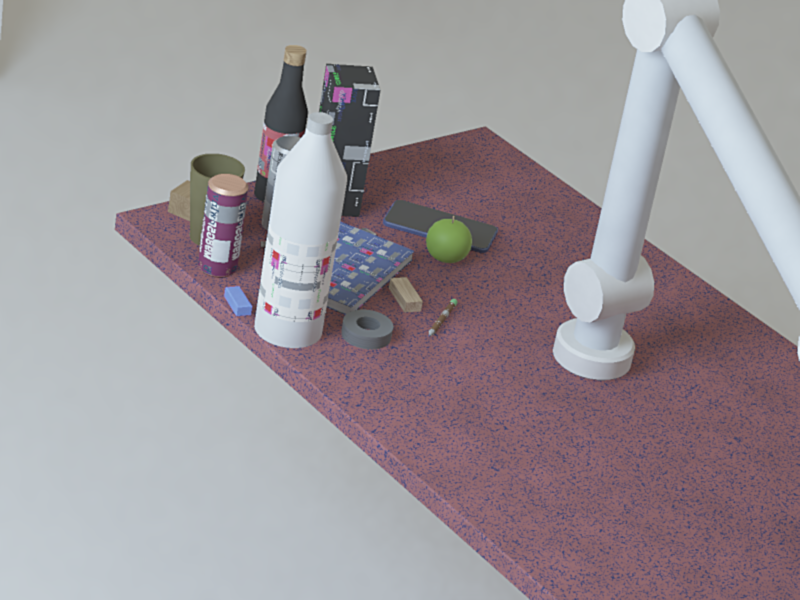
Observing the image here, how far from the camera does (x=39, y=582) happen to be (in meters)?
3.48

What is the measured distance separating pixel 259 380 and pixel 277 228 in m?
1.21

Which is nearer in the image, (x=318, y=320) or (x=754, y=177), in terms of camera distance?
(x=754, y=177)

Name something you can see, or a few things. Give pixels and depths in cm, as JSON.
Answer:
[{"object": "block", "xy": [238, 301], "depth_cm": 296.6}]

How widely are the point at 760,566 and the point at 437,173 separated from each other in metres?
0.94

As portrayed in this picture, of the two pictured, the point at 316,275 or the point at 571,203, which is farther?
the point at 571,203

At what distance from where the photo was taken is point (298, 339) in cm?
291.6

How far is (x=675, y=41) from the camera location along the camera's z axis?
2.70m

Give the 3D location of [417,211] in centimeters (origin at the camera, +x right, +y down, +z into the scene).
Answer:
(2.5, -12.7, 325.7)

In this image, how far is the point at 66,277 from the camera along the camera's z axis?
13.844 ft

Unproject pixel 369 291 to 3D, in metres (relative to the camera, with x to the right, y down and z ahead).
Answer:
(-0.041, -0.011, 3.040)

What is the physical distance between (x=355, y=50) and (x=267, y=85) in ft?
1.01

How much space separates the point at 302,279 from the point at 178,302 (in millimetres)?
1370

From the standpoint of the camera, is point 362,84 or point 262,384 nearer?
point 362,84

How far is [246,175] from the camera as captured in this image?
4653mm

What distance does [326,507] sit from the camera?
147.57 inches

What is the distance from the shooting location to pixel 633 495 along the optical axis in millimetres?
2763

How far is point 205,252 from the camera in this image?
9.908ft
